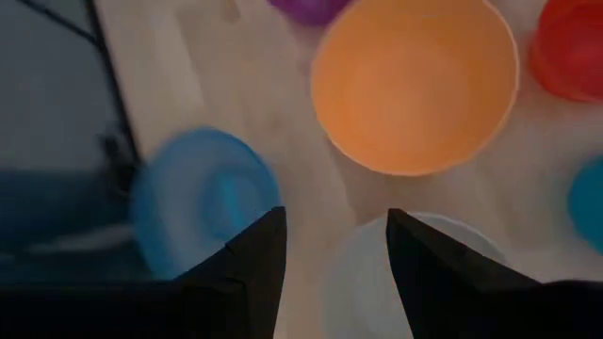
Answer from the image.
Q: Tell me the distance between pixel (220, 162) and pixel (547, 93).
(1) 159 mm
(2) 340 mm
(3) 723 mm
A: 2
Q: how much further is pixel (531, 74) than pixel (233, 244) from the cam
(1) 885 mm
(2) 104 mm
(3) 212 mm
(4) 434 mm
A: 3
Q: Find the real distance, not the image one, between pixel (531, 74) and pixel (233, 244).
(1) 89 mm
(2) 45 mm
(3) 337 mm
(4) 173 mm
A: 3
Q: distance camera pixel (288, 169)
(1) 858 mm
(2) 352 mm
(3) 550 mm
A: 2
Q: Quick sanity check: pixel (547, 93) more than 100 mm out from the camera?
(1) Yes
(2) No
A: 1
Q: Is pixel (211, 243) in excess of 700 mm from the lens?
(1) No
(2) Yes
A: 1
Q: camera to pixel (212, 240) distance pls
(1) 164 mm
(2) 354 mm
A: 2
